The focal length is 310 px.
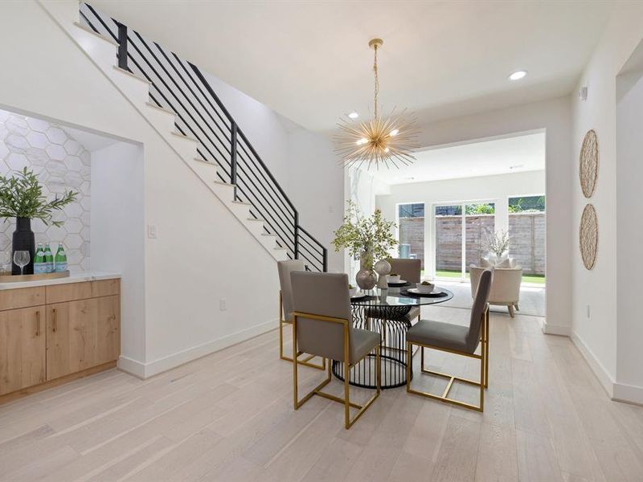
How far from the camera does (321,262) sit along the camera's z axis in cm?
534

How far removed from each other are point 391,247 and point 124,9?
9.24 feet

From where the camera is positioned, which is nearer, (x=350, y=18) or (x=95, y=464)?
(x=95, y=464)

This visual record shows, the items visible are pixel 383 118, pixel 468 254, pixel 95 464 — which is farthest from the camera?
pixel 468 254

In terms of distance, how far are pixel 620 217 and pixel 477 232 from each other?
6.69 meters

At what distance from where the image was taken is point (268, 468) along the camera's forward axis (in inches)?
63.0

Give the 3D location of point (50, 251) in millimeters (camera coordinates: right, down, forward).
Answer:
(-2334, 93, 2559)

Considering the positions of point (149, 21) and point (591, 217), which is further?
point (591, 217)

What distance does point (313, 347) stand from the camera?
211 centimetres

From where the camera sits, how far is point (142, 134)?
2.62m

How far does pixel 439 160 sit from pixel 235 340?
532 cm

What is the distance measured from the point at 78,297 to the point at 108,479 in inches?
63.0

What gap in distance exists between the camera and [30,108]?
6.48 feet

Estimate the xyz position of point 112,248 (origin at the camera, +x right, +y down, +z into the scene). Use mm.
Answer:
(-2012, 73, 2888)

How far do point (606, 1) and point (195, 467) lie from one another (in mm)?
4082

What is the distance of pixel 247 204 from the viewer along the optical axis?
366 centimetres

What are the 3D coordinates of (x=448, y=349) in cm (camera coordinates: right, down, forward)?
(90, 77, 221)

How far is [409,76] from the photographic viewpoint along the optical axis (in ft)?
10.8

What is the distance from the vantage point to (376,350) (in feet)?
7.64

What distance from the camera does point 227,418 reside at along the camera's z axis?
204 cm

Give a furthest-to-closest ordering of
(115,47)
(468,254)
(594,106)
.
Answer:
1. (468,254)
2. (594,106)
3. (115,47)

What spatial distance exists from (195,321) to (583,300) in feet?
13.1
